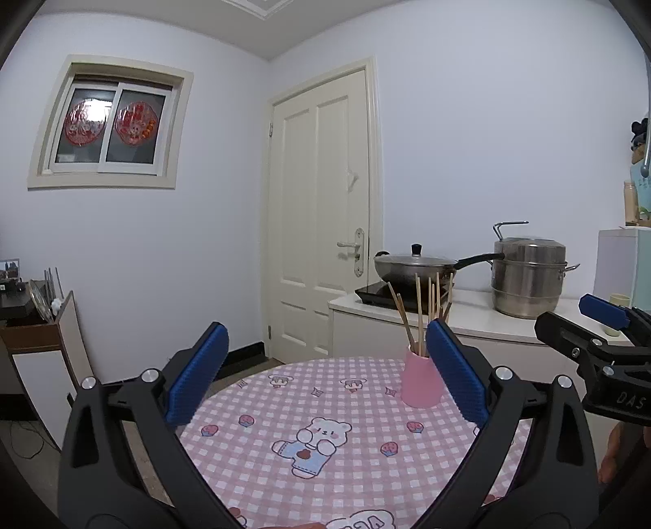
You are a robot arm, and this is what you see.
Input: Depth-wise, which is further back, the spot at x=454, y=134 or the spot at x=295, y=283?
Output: The spot at x=295, y=283 is the farther one.
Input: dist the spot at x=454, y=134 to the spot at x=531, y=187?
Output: My estimate is 0.432m.
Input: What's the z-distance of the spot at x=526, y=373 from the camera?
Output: Roughly 0.443m from the viewpoint.
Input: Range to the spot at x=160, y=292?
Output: About 1.293m from the camera.
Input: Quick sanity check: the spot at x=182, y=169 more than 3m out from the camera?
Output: no
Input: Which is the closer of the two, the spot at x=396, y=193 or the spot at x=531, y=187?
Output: Should be the spot at x=531, y=187.
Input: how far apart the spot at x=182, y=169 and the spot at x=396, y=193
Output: 1.307m or so.
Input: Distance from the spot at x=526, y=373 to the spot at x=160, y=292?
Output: ~1.772m
